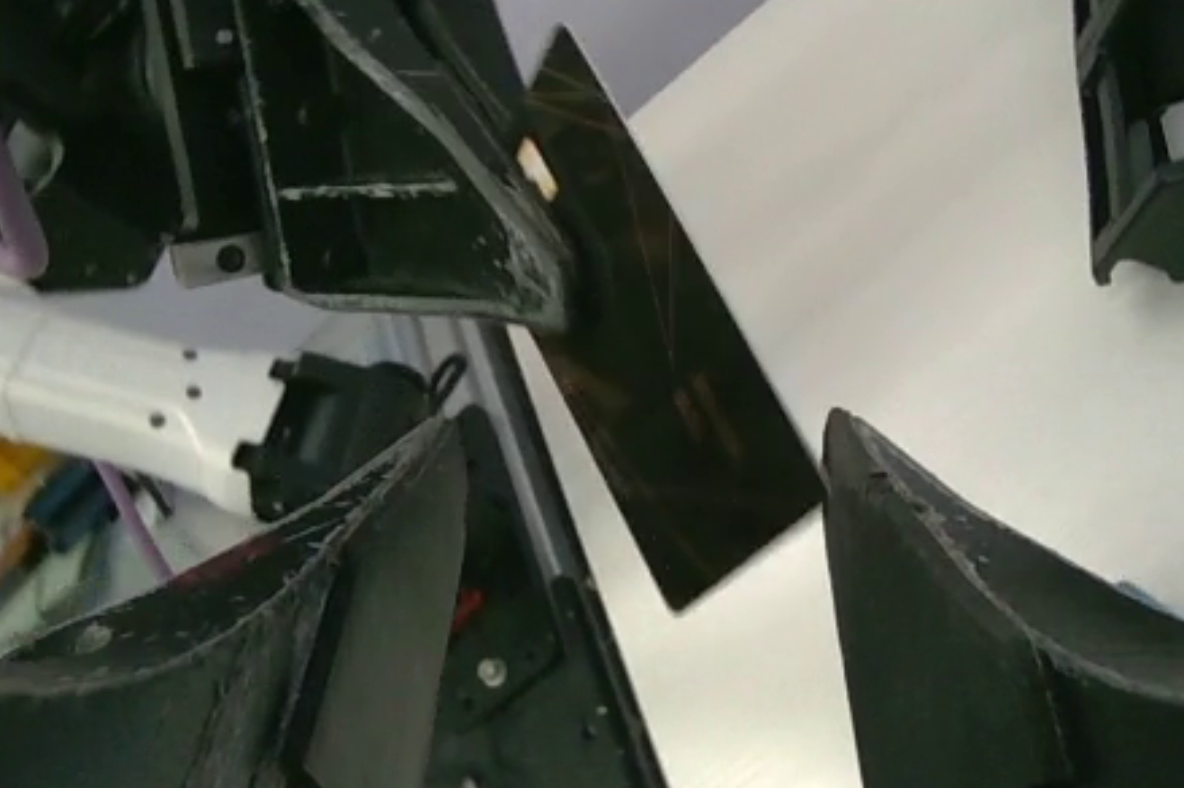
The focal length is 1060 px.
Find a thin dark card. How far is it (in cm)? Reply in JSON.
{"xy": [699, 449], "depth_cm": 16.5}
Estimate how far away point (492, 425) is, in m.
0.637
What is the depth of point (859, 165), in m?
0.593
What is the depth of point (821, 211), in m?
0.590
